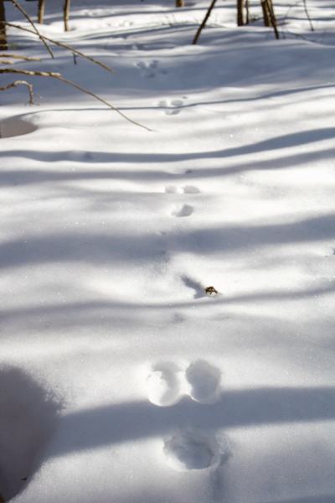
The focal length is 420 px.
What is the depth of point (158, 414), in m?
2.325
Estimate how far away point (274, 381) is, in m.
2.472
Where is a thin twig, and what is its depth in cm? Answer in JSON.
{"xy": [63, 45], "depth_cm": 260.5}
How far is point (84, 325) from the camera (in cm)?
278.5
